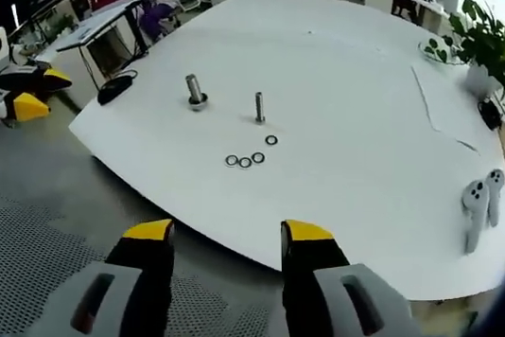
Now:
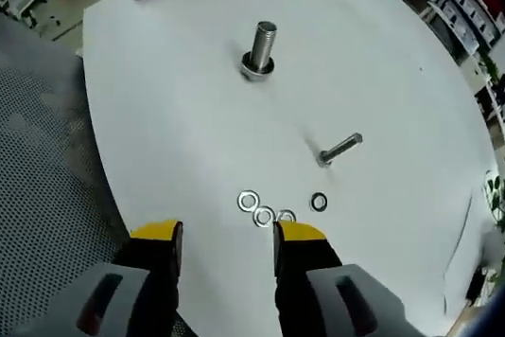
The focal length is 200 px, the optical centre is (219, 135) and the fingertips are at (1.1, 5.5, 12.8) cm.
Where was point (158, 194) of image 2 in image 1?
[184, 188]
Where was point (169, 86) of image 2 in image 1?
[159, 138]
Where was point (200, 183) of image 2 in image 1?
[201, 168]
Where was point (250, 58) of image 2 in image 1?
[192, 99]
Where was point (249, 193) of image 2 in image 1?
[230, 157]
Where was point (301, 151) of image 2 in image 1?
[244, 125]
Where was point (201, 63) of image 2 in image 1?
[169, 117]
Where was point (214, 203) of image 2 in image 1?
[214, 173]
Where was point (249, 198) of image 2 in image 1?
[231, 159]
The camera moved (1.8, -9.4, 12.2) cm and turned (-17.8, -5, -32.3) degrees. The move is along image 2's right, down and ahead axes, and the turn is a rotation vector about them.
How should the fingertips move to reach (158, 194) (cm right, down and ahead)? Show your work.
Same point in image 1: (184, 188)
Lens distortion: small
With the camera's turn undone = (184, 188) rotated by (17.8, 5, 32.3) degrees = (196, 106)
Shift in y = 106 − 194 = -88 px
Pixels from centre = 106 − 135 = -29 px
Depth = (focal length × move down − pixels from centre × move ahead) / shift = (200 × (-9.4) − (-29) × 12.2) / (-88) = (-1880 − (-353.8)) / (-88) = -1526.2 / (-88) = 17.3 cm
Right of the camera ≈ -5.7 cm
Down from the camera ≈ 5.5 cm
From the fingertips = (right, down, depth) − fingertips = (-5.7, 5.5, 17.3) − (1.1, 5.5, 12.8) = (-6.8, 0.0, 4.5) cm
If I closed now, would that point be between the fingertips? no
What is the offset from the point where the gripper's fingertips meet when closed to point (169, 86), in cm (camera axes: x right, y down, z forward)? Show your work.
Same point in image 1: (159, 138)
Lens distortion: small
With the camera's turn undone = (159, 138) rotated by (17.8, 5, 32.3) degrees = (199, 48)
Shift in y = 48 − 86 = -38 px
Pixels from centre = 48 − 135 = -87 px
Depth = (focal length × move down − pixels from centre × move ahead) / shift = (200 × (-9.4) − (-87) × 12.2) / (-38) = (-1880 − (-1061.4)) / (-38) = -818.6 / (-38) = 21.5 cm
Right of the camera ≈ -5.7 cm
Down from the camera ≈ -5.5 cm
From the fingertips = (right, down, depth) − fingertips = (-5.7, -5.5, 21.5) − (1.1, 5.5, 12.8) = (-6.8, -11.0, 8.7) cm
If I closed now, would that point be between the fingertips? no
